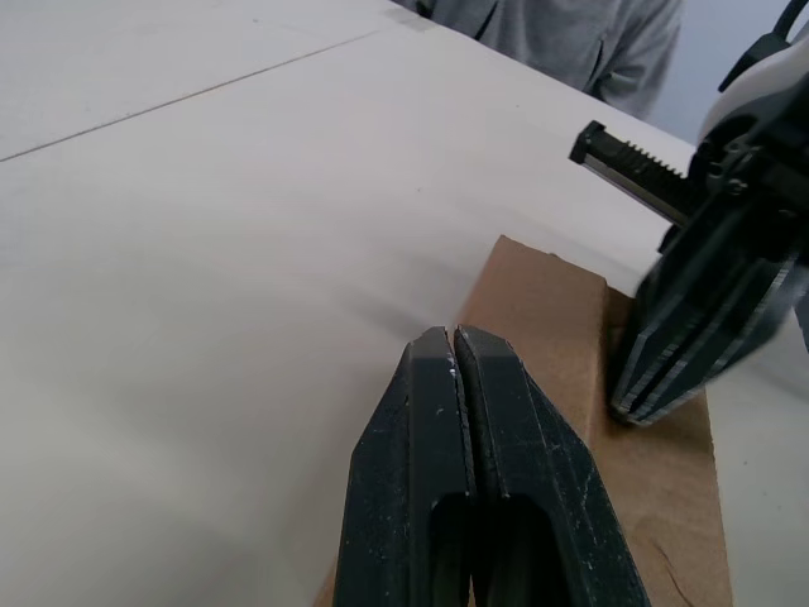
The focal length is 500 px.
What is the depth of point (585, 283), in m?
0.13
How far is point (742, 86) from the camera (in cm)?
14.7
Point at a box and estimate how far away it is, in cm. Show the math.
Pixel: (544, 316)
Edge pixels: (498, 240), (729, 572)
Span in the image = sqrt((729 - 498)^2 + (572 - 240)^2) = 404 px
True span: about 9.7 cm
Distance from the camera = focal length * true span / span in the image = 500 * 9.7 / 404 = 12.0 cm
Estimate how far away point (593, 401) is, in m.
0.11
